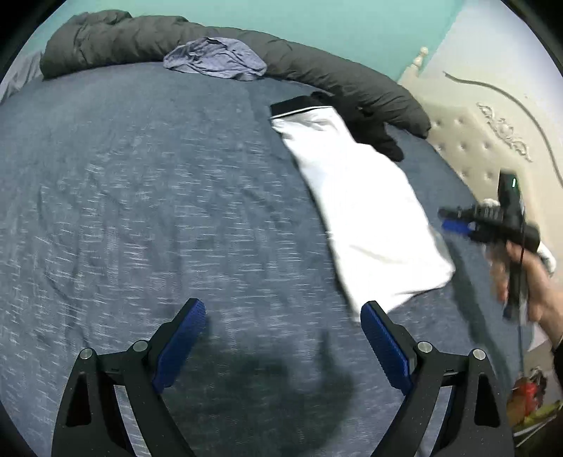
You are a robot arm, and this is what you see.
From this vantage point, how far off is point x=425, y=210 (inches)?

15.4 in

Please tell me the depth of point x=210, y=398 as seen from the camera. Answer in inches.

4.3 in

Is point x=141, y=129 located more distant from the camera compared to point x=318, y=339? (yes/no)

yes

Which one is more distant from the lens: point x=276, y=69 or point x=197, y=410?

point x=276, y=69

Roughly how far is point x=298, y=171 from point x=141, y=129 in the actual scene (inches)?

8.8 in

